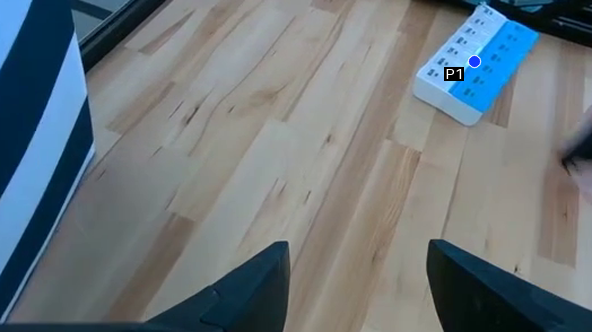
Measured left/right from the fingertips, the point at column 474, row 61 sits 0.170m right.
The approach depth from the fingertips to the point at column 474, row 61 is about 0.389m.
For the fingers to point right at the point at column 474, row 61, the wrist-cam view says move up.
